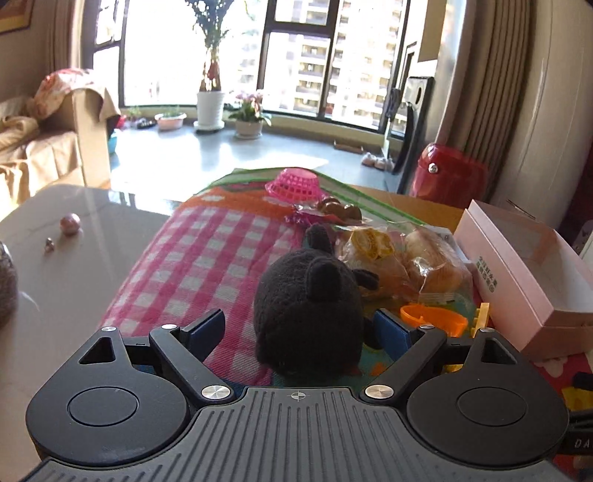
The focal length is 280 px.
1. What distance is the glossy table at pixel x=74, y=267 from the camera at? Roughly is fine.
36 cm
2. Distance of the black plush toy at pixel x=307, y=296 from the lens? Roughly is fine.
14 cm
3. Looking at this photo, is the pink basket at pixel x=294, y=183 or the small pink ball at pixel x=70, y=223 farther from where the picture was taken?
the small pink ball
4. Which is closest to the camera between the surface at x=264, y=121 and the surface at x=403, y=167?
the surface at x=403, y=167
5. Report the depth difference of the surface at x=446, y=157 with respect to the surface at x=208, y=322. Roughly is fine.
65 cm
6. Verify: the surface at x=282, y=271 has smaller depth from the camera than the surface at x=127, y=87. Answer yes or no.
yes
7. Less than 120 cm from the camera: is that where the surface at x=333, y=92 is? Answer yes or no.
no
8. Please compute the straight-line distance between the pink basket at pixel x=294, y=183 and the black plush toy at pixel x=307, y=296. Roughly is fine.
23 cm
